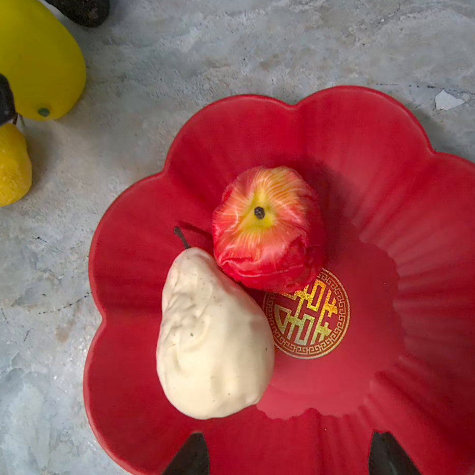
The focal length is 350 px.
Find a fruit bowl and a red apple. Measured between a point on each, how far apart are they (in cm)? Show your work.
Fruit bowl: pixel (449, 268), depth ≈ 21.8 cm
Red apple: pixel (266, 228), depth ≈ 18.2 cm
Offset in the image plane ≈ 11.3 cm
Depth offset = 21.8 - 18.2 = 3.6 cm
Distance = √(offset in the image plane² + depth offset²) = √(11.3² + 3.6²) = 11.9 cm
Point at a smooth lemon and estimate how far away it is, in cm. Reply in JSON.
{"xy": [22, 52], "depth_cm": 23.1}
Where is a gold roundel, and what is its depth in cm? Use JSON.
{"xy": [308, 316], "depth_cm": 24.0}
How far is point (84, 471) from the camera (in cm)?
23.3
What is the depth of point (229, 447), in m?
0.213
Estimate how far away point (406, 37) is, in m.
0.274
